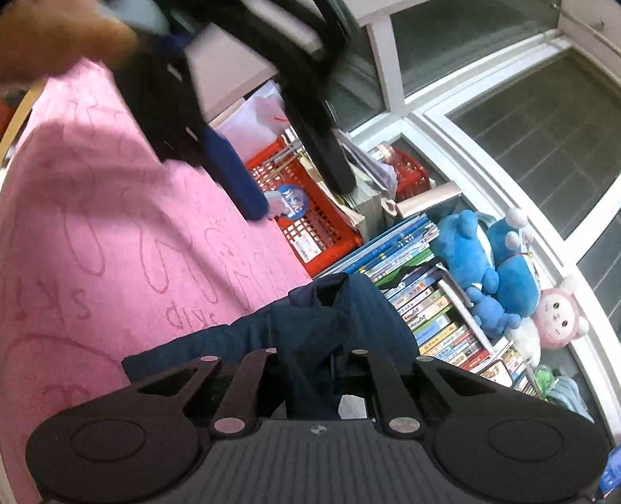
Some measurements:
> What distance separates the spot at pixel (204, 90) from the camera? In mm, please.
approx. 526 mm
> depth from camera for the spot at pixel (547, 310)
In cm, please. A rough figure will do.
approx. 54 cm
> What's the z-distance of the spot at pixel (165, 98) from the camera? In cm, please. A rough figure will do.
approx. 11 cm
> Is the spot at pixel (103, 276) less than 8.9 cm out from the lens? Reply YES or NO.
NO
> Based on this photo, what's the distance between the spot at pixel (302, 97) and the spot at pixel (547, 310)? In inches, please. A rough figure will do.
approx. 29 in
